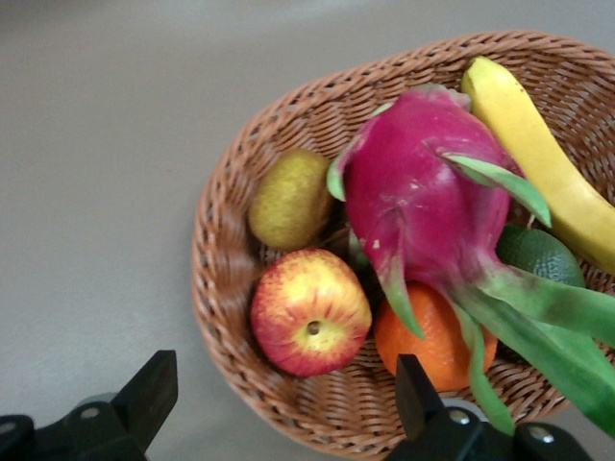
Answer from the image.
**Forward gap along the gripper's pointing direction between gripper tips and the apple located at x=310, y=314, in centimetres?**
About 3.9 cm.

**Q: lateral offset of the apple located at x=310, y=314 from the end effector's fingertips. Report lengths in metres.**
0.010 m right.

